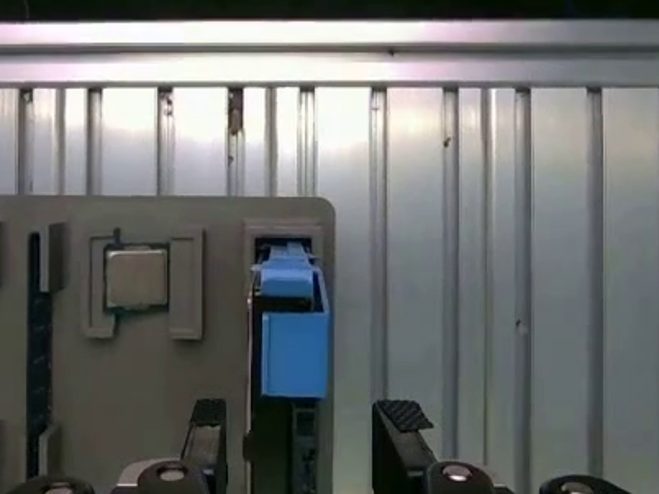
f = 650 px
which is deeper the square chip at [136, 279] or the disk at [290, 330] The square chip
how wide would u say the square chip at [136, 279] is 0.033 metres
